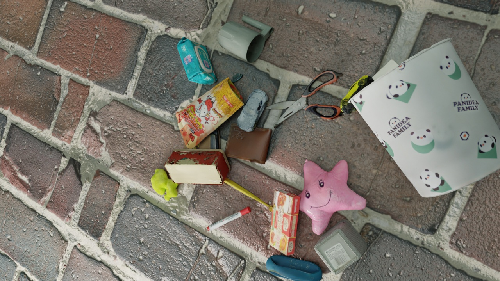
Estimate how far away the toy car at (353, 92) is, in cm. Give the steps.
Edges: (367, 75), (343, 112)
Real span parallel to the image plane ≈ 10.8 cm
Apparent span = √((367 − 343)² + (112 − 75)²) = 44 px
Focal length ≈ 360 px
Depth = focal length × real span / apparent span = 360 × 10.8 / 44 = 88.4 cm
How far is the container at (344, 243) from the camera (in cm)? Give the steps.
Edges: (322, 261), (358, 233)
Real span parallel to the image plane ≈ 10.8 cm
Apparent span = √((358 − 322)² + (261 − 233)²) = 46 px
Depth = focal length × real span / apparent span = 360 × 10.8 / 46 = 84.5 cm
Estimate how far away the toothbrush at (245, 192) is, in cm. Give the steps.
Edges: (224, 179), (272, 209)
Real span parallel to the image plane ≈ 15.5 cm
Apparent span = √((272 − 224)² + (209 − 179)²) = 57 px
Depth = focal length × real span / apparent span = 360 × 15.5 / 57 = 97.9 cm
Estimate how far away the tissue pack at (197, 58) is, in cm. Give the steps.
Edges: (188, 39), (204, 84)
Real span parallel to the image plane ≈ 14.0 cm
Apparent span = √((204 − 188)² + (84 − 39)²) = 48 px
Depth = focal length × real span / apparent span = 360 × 14.0 / 48 = 105.0 cm
